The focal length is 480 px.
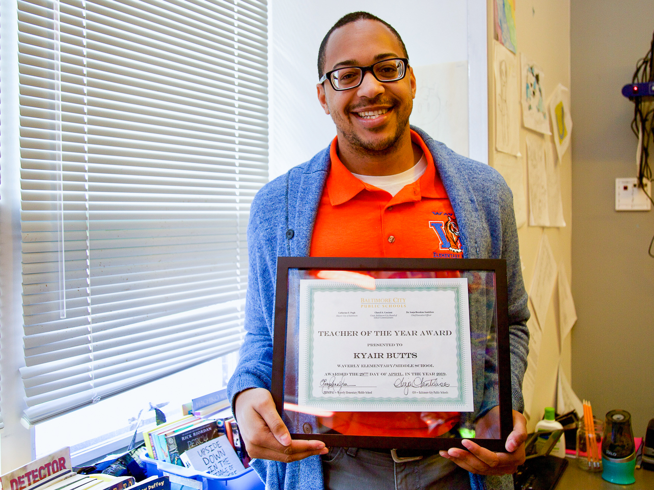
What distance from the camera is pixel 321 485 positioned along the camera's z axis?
3.16 feet

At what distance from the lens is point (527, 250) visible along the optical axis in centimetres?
185

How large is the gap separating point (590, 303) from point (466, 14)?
1.69m

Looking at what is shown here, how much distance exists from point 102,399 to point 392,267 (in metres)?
0.98

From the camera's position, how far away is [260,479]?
4.52 feet

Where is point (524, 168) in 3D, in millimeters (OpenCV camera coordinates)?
(770, -299, 1886)

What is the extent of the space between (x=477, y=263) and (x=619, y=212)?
2.00 m

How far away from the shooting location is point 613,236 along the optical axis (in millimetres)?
2474

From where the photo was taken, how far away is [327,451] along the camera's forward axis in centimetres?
86

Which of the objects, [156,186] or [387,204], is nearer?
[387,204]

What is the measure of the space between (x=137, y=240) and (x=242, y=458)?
727 millimetres

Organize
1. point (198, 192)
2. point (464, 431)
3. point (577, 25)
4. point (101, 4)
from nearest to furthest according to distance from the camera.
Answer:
1. point (464, 431)
2. point (101, 4)
3. point (198, 192)
4. point (577, 25)

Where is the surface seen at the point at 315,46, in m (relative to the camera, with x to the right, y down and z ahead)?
(-0.05, -0.82, 1.97)

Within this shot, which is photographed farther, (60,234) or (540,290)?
(540,290)

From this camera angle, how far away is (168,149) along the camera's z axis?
62.0 inches

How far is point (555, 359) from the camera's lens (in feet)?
7.49

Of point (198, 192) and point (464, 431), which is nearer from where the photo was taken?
point (464, 431)

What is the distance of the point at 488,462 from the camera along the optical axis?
0.82 metres

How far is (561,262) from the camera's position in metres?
2.38

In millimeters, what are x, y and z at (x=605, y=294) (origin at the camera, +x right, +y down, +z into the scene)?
(1433, 257, 2499)

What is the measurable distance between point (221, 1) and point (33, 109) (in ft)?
2.94

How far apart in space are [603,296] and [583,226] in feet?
1.23

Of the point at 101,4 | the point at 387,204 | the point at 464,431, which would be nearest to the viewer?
the point at 464,431
